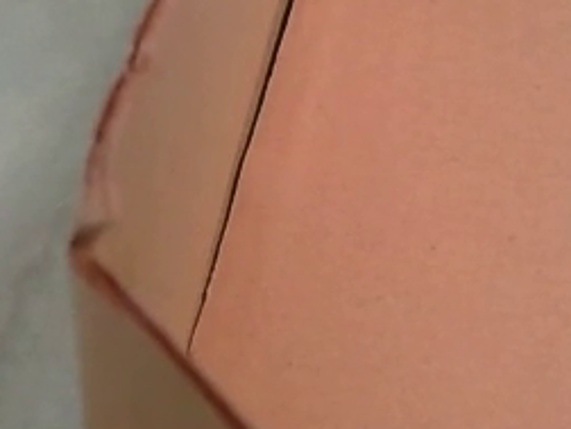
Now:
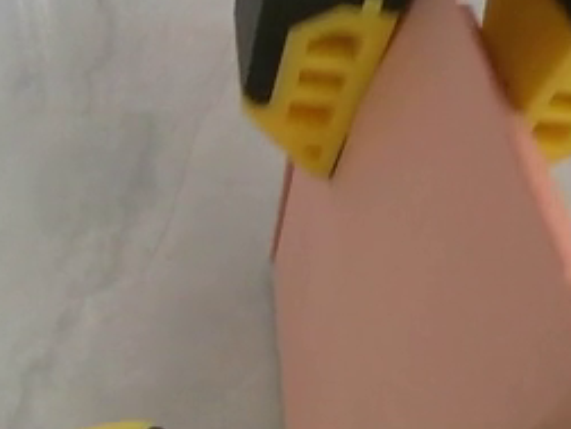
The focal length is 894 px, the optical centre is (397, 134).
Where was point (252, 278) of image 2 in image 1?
hidden
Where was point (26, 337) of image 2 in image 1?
[18, 238]
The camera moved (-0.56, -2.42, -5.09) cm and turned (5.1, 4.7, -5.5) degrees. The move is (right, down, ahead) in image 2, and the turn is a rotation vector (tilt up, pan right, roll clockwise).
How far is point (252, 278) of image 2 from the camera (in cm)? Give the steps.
Same point in image 1: hidden, so can't triangulate
Depth by eye: about 28.6 cm
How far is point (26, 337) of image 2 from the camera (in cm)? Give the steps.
Same point in image 1: (18, 238)
Lens distortion: small
Corrected for the turn = (18, 238) rotated by (-5.1, -4.7, 5.5) degrees = (-90, 283)
Shift in x = -90 - 26 = -116 px
Pixels from centre = -90 - 397 = -487 px
Depth = (focal length * move right - pixels from centre * move ahead) / shift = (894 * (-0.56) - (-487) * (-5.09)) / (-116) = (-500.64 - 2478.83) / (-116) = -2979.47 / (-116) = 25.7 cm
